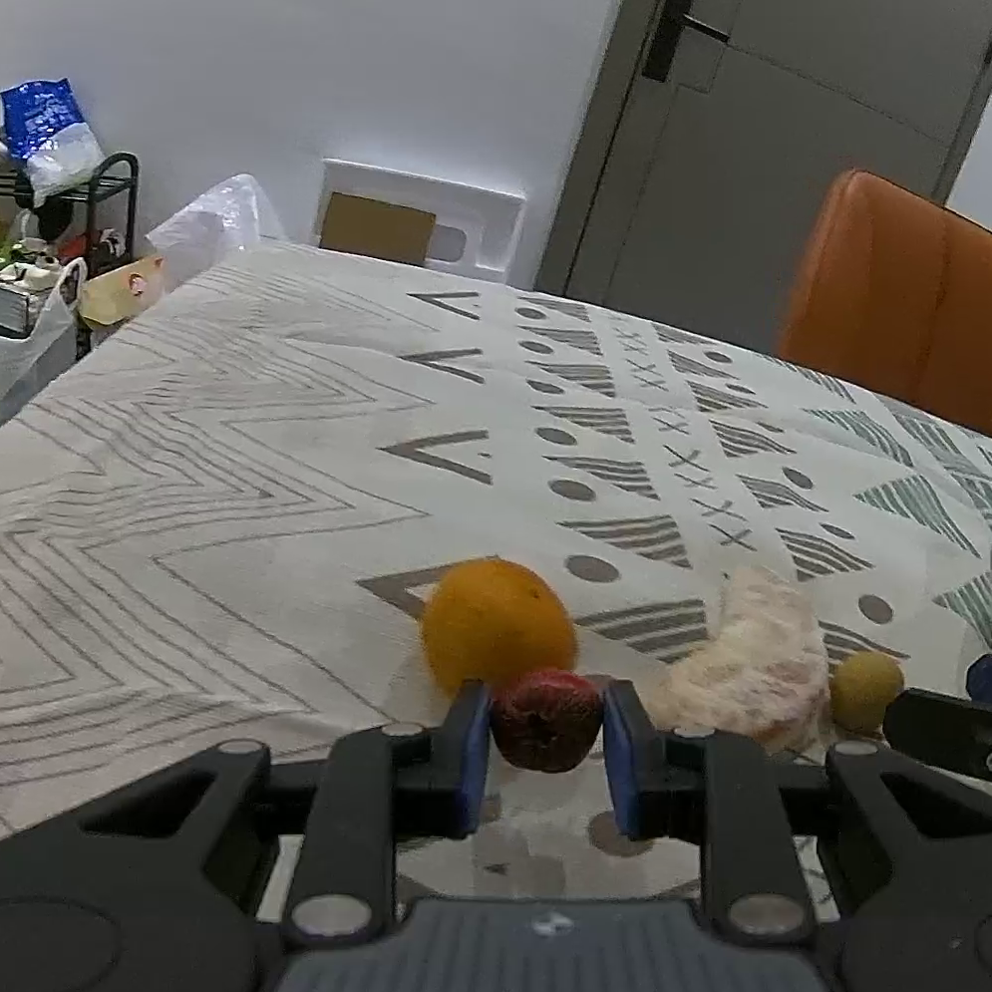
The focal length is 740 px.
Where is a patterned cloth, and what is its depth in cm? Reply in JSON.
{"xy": [210, 533], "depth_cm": 21.4}
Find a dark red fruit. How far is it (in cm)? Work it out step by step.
Pixel: (548, 713)
Edge pixels: (546, 669), (546, 772)
Span in the image = 772 - 669 = 103 px
Real span ≈ 2.1 cm
Depth = focal length * real span / span in the image = 740 * 2.1 / 103 = 15.1 cm
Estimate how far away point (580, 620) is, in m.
0.229
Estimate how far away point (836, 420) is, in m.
0.430
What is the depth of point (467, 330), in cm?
39.2
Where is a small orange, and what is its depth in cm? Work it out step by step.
Pixel: (494, 623)
Edge pixels: (421, 641), (561, 603)
Span in the image = sqrt((561 - 421)^2 + (641 - 603)^2) = 145 px
Real span ≈ 3.8 cm
Depth = focal length * real span / span in the image = 740 * 3.8 / 145 = 19.4 cm
